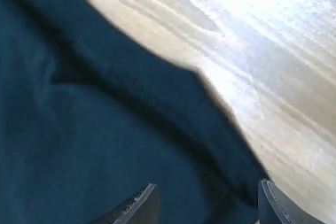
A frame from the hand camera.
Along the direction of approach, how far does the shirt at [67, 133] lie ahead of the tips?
Approx. 4 in.
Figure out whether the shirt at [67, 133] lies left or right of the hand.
The answer is left.
